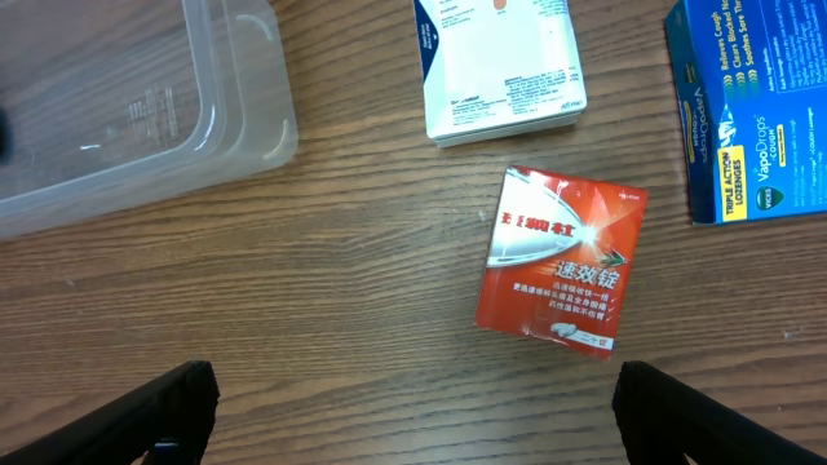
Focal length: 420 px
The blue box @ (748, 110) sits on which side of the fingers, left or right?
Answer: right
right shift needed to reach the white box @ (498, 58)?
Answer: Yep.
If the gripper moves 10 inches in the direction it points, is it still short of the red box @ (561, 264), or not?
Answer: Nope.
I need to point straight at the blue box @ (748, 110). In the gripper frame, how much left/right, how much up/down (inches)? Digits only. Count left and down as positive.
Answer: -6.0, -1.7
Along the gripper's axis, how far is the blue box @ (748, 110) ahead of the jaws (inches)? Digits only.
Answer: 4.9
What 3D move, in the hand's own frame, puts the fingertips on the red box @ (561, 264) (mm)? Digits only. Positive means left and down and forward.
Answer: -75, 31, 113
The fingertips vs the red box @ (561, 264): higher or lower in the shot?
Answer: Lower.
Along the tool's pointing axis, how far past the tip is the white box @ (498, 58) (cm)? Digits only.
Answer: 15.5
